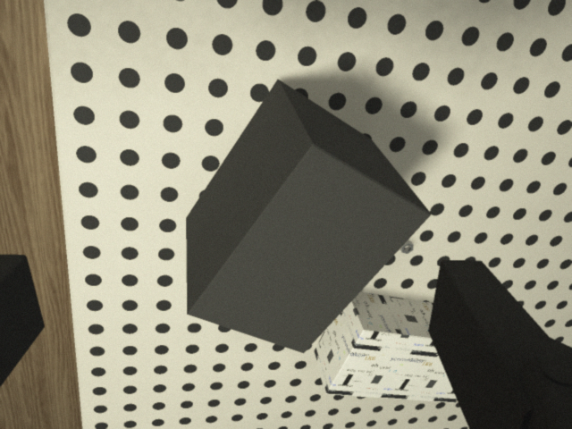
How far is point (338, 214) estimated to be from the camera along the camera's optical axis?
0.753 feet

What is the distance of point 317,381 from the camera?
0.456 m

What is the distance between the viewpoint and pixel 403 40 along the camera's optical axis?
286 mm

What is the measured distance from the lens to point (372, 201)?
22.9 centimetres

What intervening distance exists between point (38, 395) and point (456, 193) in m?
1.865

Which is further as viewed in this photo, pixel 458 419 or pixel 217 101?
pixel 458 419

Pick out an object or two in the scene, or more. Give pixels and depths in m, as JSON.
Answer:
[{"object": "box", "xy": [294, 223], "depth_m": 0.228}, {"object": "nut", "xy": [407, 248], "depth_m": 0.379}]

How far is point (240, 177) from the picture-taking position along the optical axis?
0.874ft

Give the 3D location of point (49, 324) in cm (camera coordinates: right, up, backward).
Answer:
(-79.3, -37.0, -156.1)

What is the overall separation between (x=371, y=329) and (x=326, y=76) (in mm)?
193

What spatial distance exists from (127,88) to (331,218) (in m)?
0.143

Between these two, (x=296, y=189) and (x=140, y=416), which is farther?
(x=140, y=416)

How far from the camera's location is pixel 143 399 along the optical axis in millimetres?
424

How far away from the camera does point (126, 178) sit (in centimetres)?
30.2

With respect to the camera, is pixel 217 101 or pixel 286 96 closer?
pixel 286 96

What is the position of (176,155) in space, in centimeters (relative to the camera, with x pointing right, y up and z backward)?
(-7.1, 3.8, -30.0)

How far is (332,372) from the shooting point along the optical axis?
388 millimetres

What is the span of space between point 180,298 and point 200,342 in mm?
55
